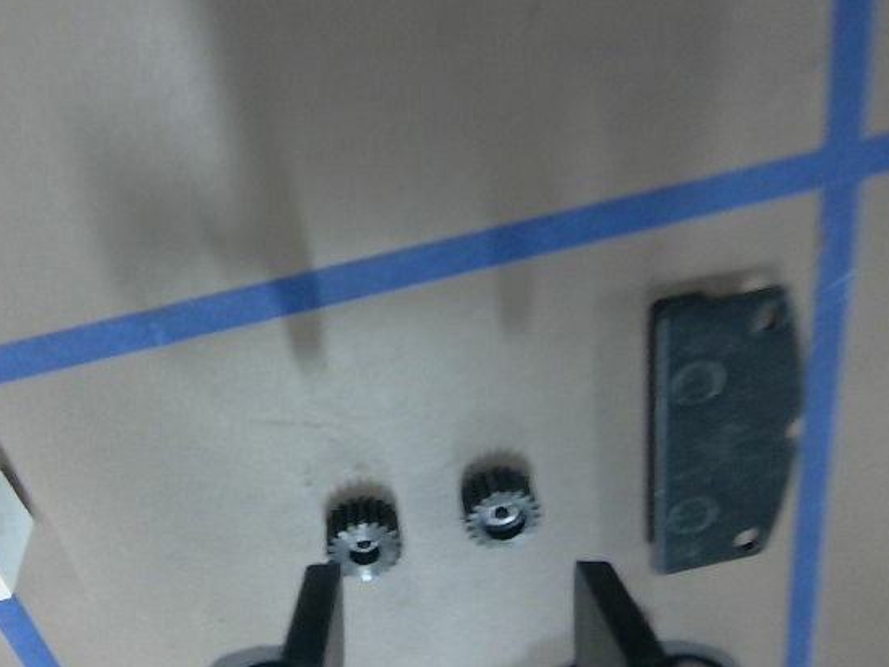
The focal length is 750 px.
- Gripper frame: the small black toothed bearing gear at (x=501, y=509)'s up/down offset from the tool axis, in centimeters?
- 0.1 centimeters up in the tool frame.
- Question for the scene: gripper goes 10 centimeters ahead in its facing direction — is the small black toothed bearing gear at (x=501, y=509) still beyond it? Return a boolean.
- false
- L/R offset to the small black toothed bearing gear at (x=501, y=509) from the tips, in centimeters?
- I'd say 1.6 centimeters to the right.
